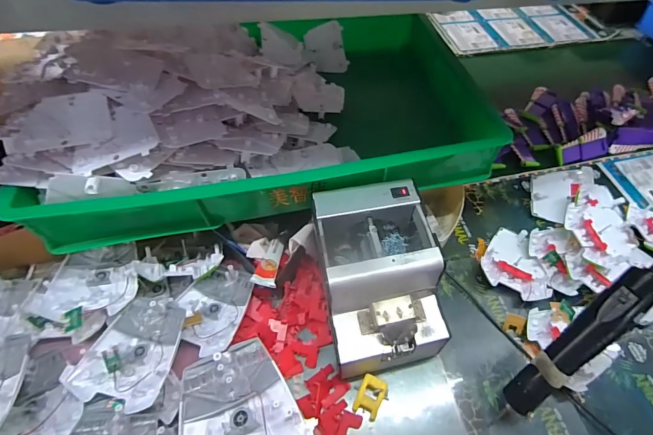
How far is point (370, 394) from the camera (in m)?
0.411
